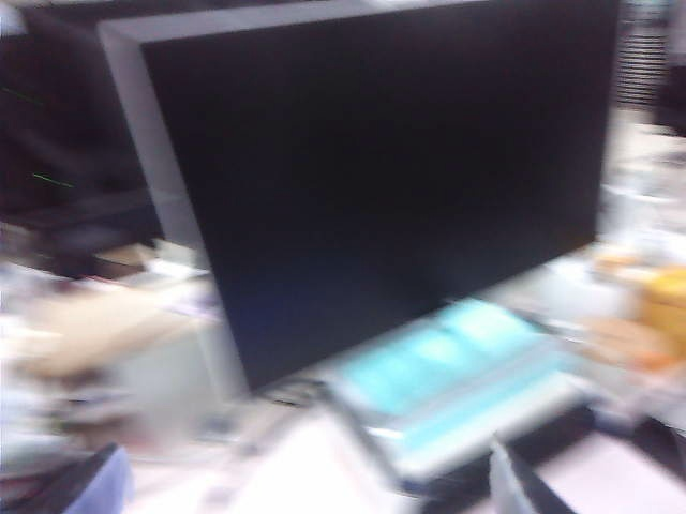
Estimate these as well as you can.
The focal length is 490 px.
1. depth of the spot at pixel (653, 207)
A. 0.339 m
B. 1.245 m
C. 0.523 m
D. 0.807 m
D
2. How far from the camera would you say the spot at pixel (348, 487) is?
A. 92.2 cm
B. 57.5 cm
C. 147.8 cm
B
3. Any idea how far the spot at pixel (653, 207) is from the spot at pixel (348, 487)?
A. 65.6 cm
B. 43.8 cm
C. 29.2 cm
A
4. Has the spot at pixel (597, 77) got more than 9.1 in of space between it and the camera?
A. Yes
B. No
A
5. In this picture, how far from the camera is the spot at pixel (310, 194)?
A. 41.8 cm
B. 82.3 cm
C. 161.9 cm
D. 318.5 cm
A
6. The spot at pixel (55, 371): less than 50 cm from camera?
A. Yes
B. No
B
